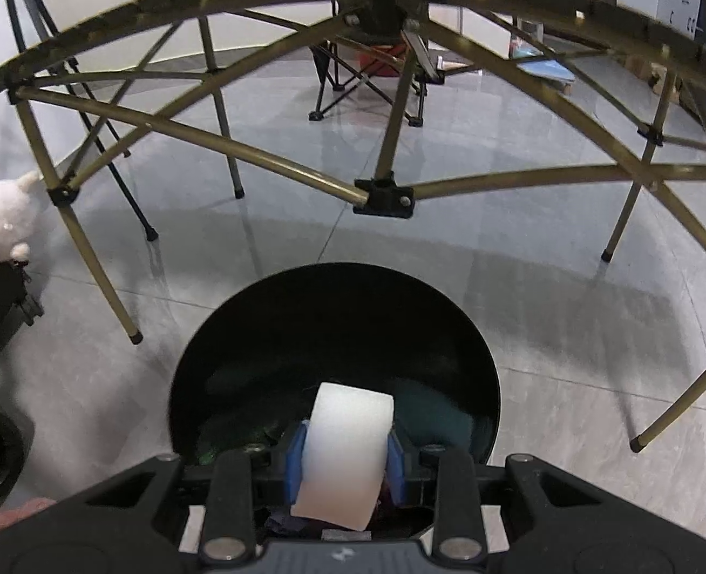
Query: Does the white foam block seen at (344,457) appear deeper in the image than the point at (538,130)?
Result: No
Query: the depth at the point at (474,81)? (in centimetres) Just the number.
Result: 153.3
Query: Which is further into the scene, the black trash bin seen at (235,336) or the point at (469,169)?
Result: point at (469,169)
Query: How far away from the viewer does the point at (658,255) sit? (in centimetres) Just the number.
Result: 75.0
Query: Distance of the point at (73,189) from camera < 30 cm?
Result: No
